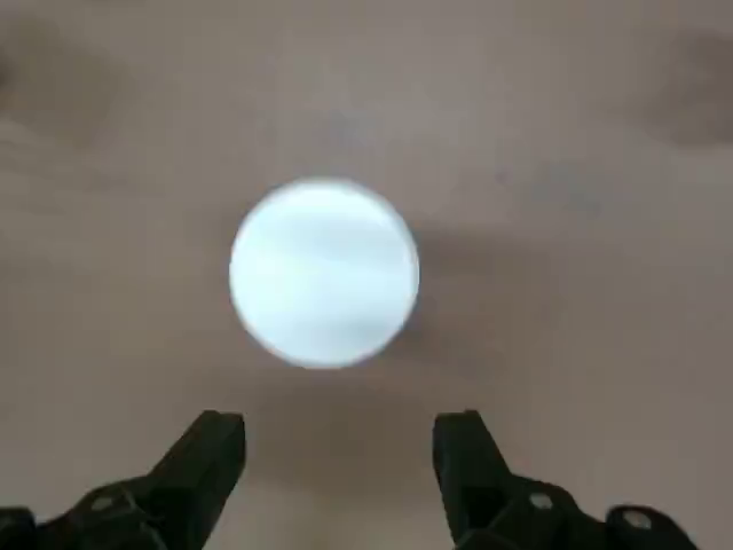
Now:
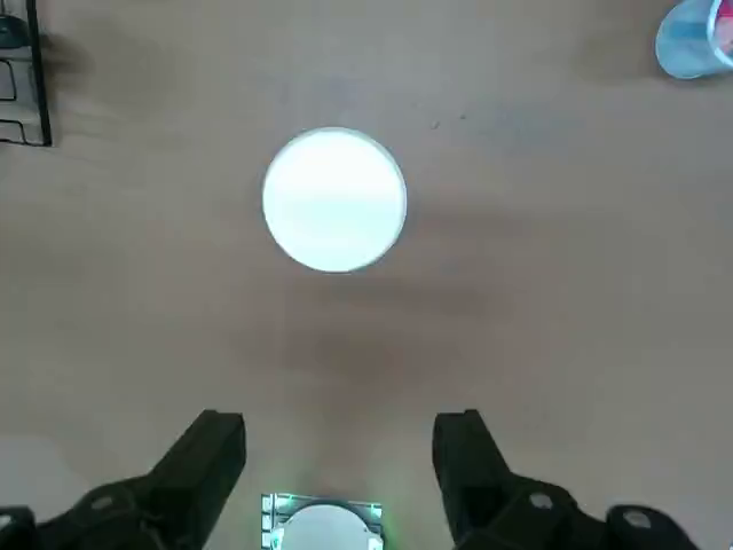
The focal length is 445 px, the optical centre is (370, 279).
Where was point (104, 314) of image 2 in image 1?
[16, 392]
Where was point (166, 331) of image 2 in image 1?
[97, 418]
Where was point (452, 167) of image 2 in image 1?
[478, 236]
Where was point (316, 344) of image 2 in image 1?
[289, 446]
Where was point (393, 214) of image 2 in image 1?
[399, 293]
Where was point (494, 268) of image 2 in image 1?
[523, 365]
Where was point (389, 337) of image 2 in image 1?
[384, 443]
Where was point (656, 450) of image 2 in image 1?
out of view
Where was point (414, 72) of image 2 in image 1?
[435, 113]
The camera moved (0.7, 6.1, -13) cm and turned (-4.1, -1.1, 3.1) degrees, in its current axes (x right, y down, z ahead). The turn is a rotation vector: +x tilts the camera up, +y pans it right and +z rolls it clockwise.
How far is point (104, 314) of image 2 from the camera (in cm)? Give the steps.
Same point in image 1: (16, 392)
Lens distortion: small
Without the rotation = (16, 392) rotated by (4.1, 1.1, -3.1) degrees = (41, 375)
Parallax in x = 41 - 104 = -63 px
Pixels from centre = 41 - 370 = -329 px
Depth = (focal length × move right - pixels from centre × move ahead) / parallax = (445 × 0.7 - (-329) × (-13)) / (-63) = (311.5 - 4277) / (-63) = -3965.5 / (-63) = 62.9 cm
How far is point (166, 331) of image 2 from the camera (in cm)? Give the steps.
Same point in image 1: (97, 418)
Lens distortion: small
Without the rotation = (97, 418) rotated by (4.1, 1.1, -3.1) degrees = (121, 396)
Parallax in y = 396 - 331 = 65 px
Pixels from centre = 396 - 279 = 117 px
Depth = (focal length × move down - pixels from centre × move ahead) / parallax = (445 × 6.1 - 117 × (-13)) / 65 = (2714.5 - (-1521)) / 65 = 4235.5 / 65 = 65.2 cm
